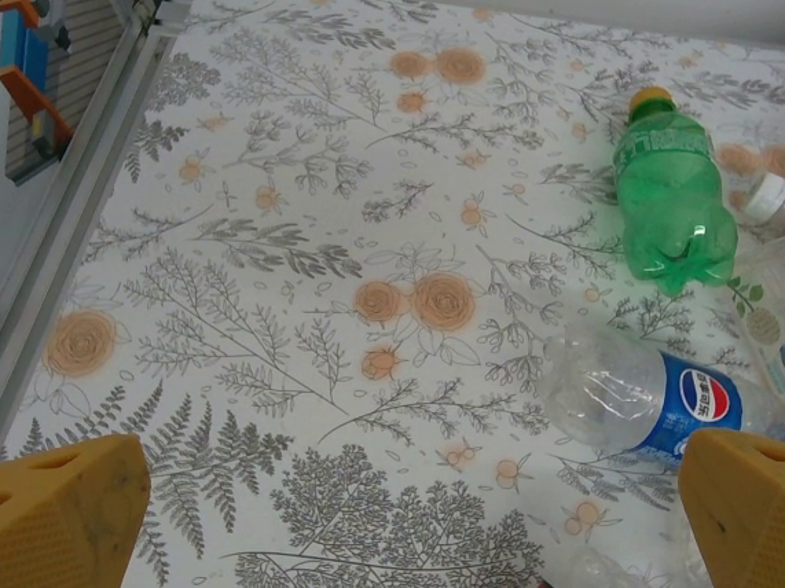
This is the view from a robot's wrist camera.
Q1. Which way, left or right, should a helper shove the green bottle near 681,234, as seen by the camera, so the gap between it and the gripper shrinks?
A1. left

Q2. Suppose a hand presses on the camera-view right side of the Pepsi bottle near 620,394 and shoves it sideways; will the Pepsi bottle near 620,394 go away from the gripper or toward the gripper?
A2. toward the gripper

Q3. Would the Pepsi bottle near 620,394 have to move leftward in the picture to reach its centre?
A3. yes

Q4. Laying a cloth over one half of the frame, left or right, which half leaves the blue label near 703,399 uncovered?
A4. left

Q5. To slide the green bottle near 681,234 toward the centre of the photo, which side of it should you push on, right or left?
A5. right

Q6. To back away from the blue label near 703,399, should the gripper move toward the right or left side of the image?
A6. left

